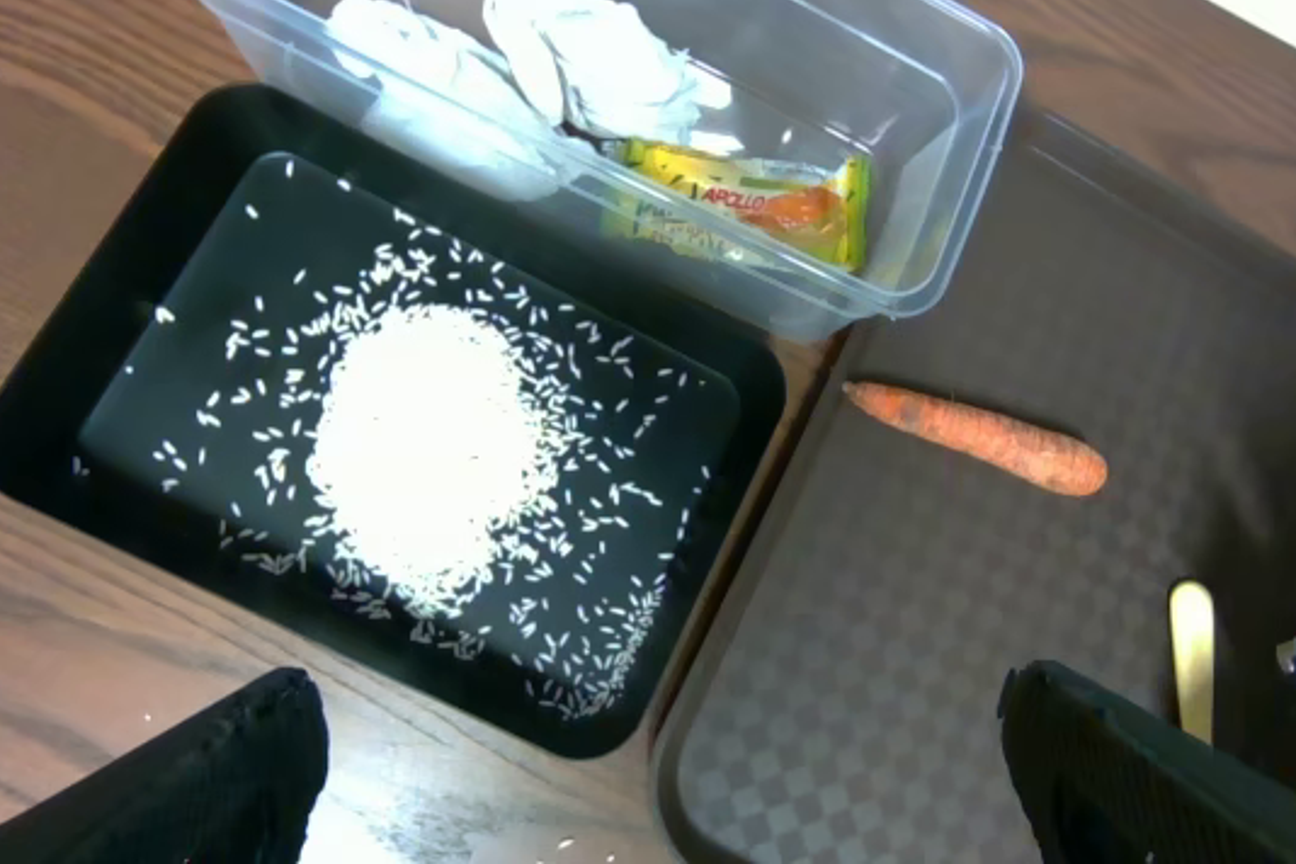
the black tray at [273, 197] - width	278 mm
the black tray at [273, 197] distance from lens	352 mm
